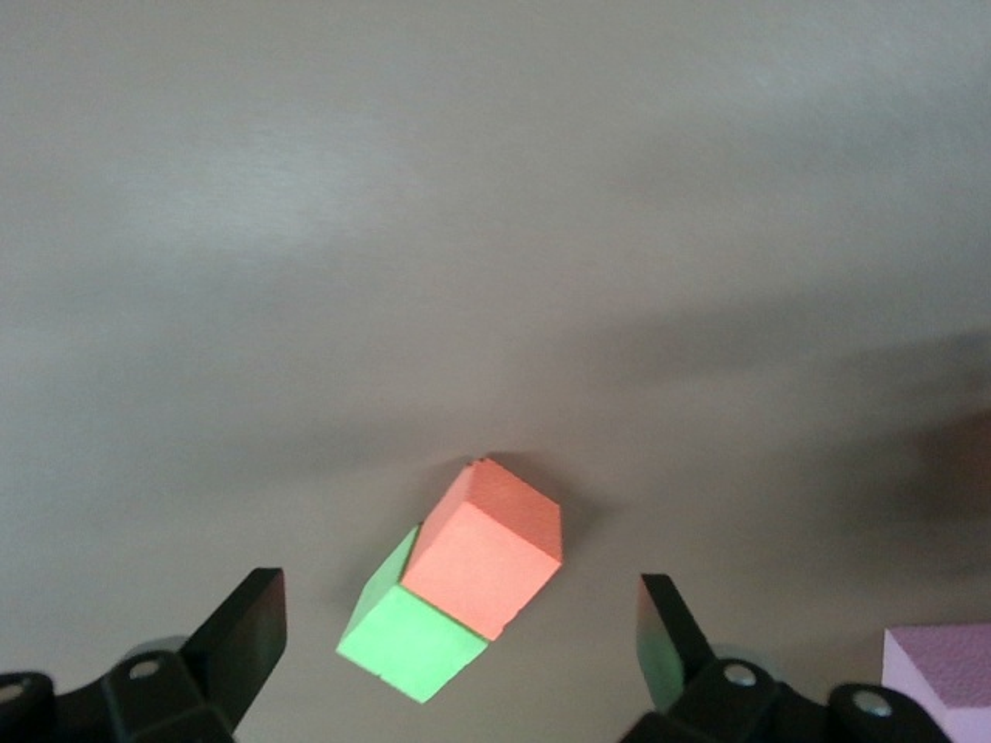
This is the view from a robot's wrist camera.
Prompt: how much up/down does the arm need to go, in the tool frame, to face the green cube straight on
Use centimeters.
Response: down by 9.3

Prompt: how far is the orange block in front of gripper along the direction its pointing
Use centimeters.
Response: 13.3

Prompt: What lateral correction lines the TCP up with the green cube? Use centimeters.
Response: left by 4.1

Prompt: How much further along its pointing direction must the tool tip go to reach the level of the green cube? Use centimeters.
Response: 15.0

